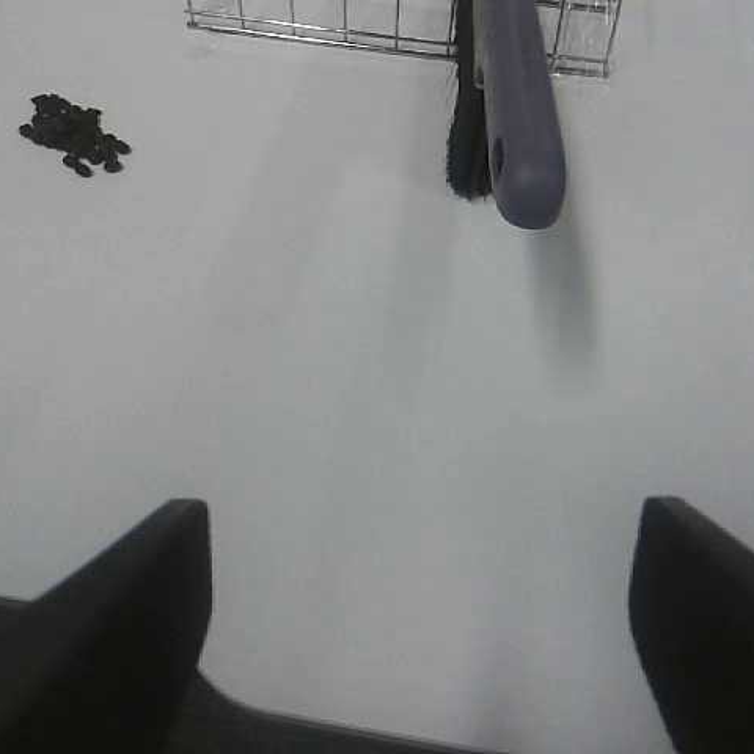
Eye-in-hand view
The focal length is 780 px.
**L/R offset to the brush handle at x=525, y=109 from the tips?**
Should be 4.5 centimeters to the right.

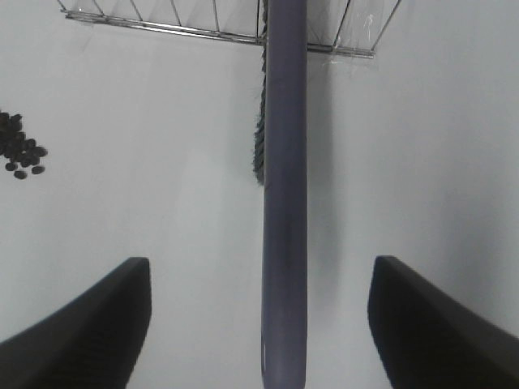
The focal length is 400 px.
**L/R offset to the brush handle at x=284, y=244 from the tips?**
Should be 1.7 centimeters to the right.

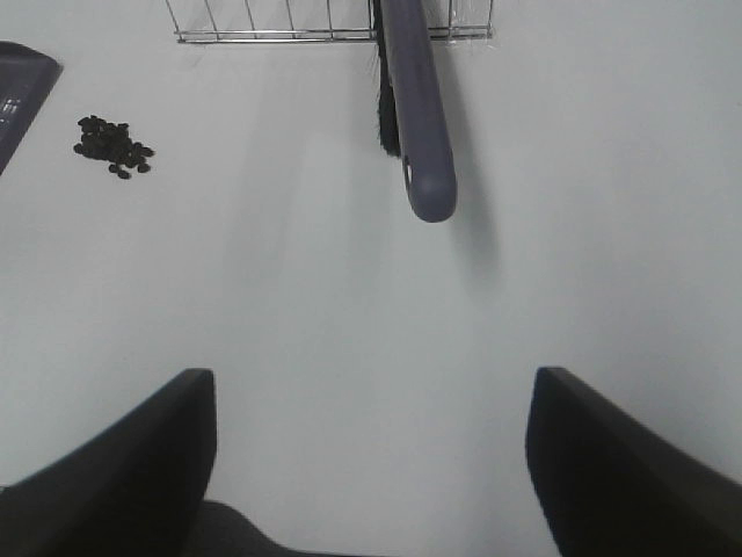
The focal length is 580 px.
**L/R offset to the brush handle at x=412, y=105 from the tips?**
Should be 2.8 centimeters to the right.

